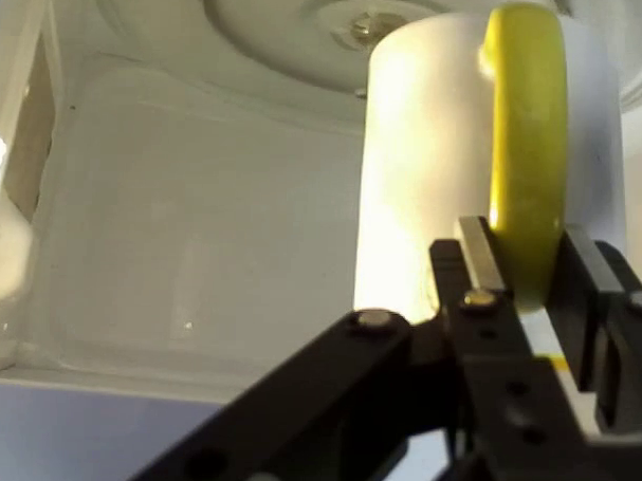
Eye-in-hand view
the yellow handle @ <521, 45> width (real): 0.016 m.
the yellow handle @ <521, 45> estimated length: 0.071 m.
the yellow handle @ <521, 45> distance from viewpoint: 0.165 m.
